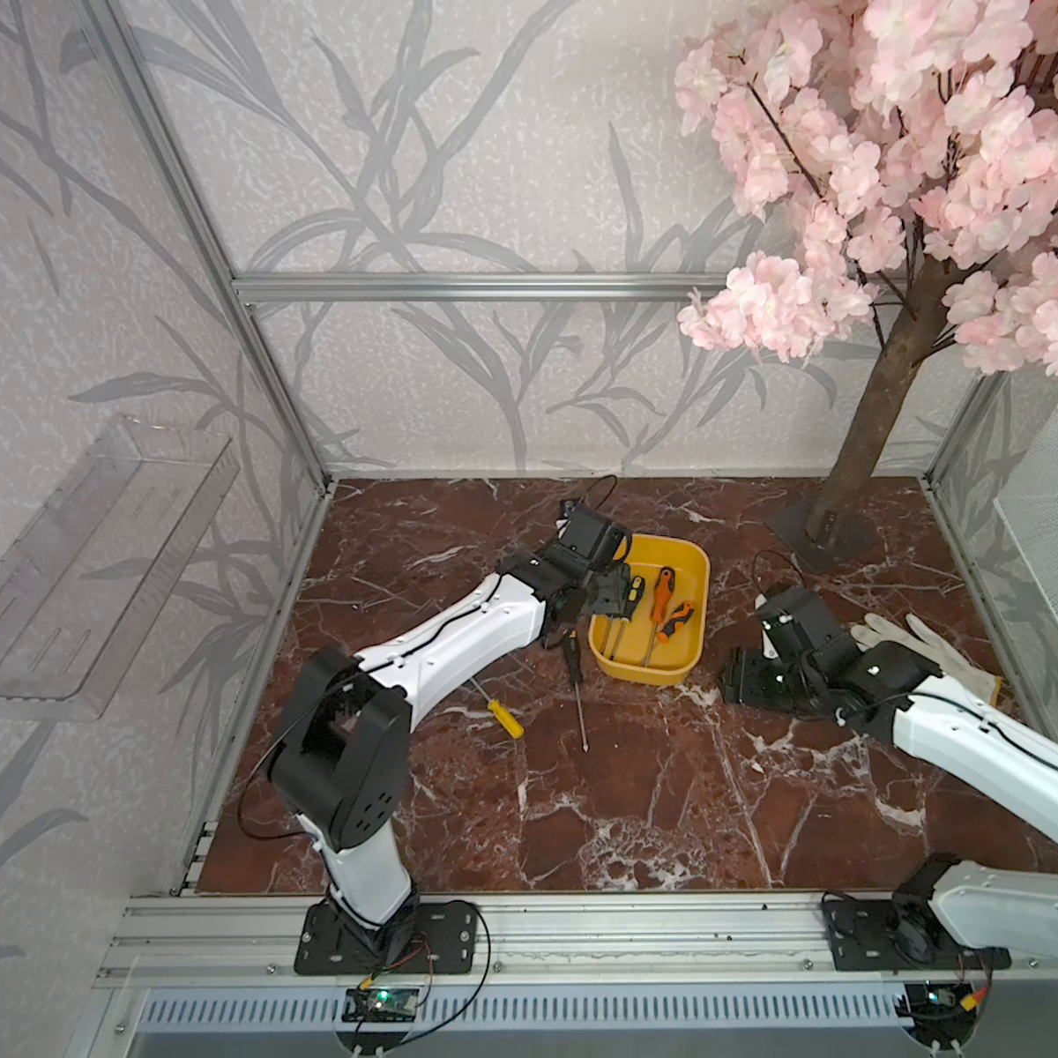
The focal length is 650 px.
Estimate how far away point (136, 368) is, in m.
0.795
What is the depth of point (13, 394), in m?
0.630
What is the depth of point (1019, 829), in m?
0.494
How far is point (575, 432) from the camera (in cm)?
119.5
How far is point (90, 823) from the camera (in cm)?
72.5
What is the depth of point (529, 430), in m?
1.194
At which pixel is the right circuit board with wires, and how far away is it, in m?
(945, 1013), 0.726 m
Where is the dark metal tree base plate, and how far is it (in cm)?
(862, 544), 112.6 cm
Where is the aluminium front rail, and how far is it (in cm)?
(520, 936), 76.2 cm
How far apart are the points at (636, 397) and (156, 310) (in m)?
0.707
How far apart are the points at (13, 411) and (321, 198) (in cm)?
46.0
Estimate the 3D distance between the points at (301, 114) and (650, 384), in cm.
61.7
